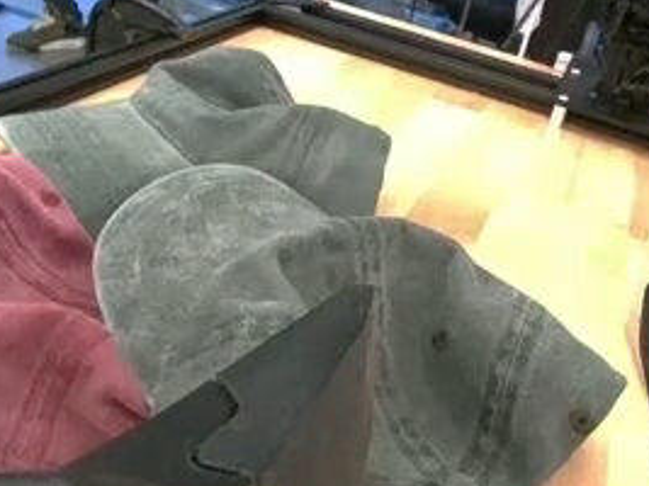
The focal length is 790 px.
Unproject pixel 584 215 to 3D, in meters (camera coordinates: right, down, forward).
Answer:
(0.188, -0.020, 0.549)

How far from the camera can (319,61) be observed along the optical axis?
730 mm

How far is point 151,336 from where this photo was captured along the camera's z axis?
0.278 m

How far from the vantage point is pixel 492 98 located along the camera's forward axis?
0.738m

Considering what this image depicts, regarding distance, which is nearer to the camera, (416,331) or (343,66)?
(416,331)

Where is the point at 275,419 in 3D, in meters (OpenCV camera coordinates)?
(-0.004, 0.015, 0.069)

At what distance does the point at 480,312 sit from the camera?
0.298 m

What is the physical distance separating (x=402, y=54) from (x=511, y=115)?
0.419ft

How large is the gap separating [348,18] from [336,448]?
776mm

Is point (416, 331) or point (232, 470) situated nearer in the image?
point (232, 470)

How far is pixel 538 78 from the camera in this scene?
0.757m

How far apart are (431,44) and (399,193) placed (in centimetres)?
31.9

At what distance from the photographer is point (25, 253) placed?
35.3 cm

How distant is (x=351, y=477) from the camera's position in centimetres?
9.5

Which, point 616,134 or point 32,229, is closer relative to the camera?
point 32,229

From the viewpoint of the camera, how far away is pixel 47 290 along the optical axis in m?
0.338

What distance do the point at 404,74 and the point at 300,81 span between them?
12.8 cm

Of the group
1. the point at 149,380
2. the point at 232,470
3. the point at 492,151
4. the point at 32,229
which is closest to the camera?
the point at 232,470

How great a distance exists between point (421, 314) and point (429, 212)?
21.6 cm

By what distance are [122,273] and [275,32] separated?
539 millimetres

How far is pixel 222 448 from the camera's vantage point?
6.4cm

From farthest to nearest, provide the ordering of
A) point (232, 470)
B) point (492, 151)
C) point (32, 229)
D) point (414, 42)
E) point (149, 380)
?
point (414, 42) → point (492, 151) → point (32, 229) → point (149, 380) → point (232, 470)

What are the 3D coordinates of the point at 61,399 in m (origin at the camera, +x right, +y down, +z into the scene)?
(-0.084, 0.051, 0.273)
